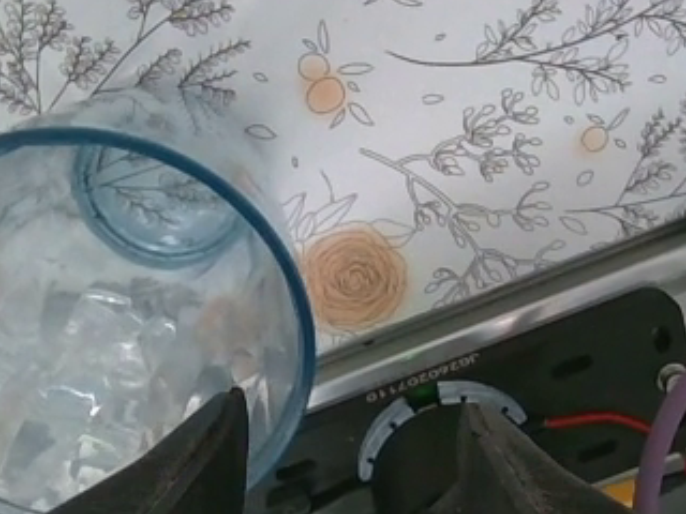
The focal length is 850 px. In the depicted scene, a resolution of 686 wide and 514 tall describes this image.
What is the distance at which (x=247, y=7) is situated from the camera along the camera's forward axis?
26.9 cm

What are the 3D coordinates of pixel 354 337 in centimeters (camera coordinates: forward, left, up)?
(30.9, -0.4, -3.0)

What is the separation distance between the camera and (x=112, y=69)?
0.272 m

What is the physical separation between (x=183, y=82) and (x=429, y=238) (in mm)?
98

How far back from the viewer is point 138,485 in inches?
3.97

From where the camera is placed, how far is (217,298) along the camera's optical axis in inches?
11.57

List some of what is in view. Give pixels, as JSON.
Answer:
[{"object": "blue glass", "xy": [80, 335]}]

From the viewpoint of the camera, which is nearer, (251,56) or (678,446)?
(251,56)

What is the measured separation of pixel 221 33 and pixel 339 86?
0.041m

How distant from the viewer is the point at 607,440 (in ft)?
1.063

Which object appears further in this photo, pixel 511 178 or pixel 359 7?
pixel 511 178

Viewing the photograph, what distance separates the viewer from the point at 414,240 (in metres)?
0.299

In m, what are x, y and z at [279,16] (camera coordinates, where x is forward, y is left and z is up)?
(0.270, 0.020, 0.075)

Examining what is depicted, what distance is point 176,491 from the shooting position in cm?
9.8

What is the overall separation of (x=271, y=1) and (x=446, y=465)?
0.157 m

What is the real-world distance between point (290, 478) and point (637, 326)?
14.3 centimetres

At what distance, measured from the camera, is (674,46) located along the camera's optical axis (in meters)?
0.283

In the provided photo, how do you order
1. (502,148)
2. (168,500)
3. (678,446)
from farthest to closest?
(678,446), (502,148), (168,500)
